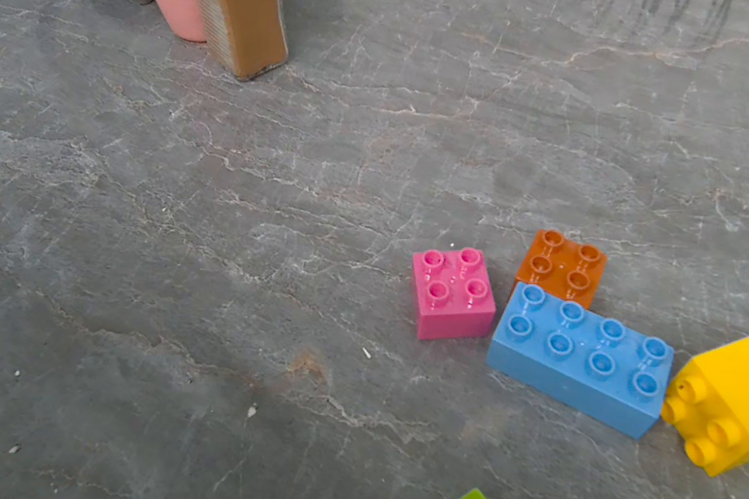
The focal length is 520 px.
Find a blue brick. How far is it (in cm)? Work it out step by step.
Location: (567, 350)
Edge pixels: (563, 402), (603, 317)
Apparent size = sqrt((603 - 563)^2 + (402 - 317)^2) = 94 px
Real size ≈ 3.5 cm
Distance = focal length * real size / apparent size = 520 * 3.5 / 94 = 19.4 cm
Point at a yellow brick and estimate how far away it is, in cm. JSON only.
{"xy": [748, 399], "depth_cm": 17.7}
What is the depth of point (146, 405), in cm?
21.4
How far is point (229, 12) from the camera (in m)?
0.313
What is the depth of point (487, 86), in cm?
34.0
